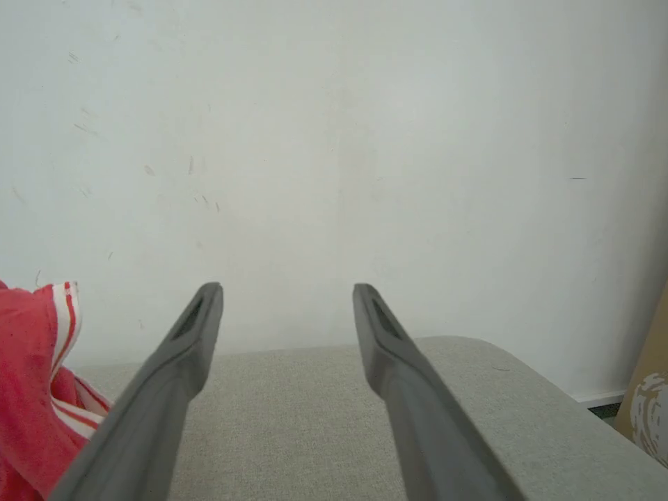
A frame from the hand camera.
Prompt: What is the depth value of pixel (5,169)?
A: 22.6 cm B: 43.8 cm
Response: B

Prompt: Let me know the depth of pixel (161,165).
A: 88.5 cm B: 48.7 cm
Response: B

Prompt: Which is farther out, pixel (143,24) or pixel (591,101)?
A: pixel (143,24) B: pixel (591,101)
Response: B

Prompt: Say the depth of pixel (446,101).
A: 23.2 cm B: 55.5 cm C: 15.0 cm D: 35.9 cm
Response: B

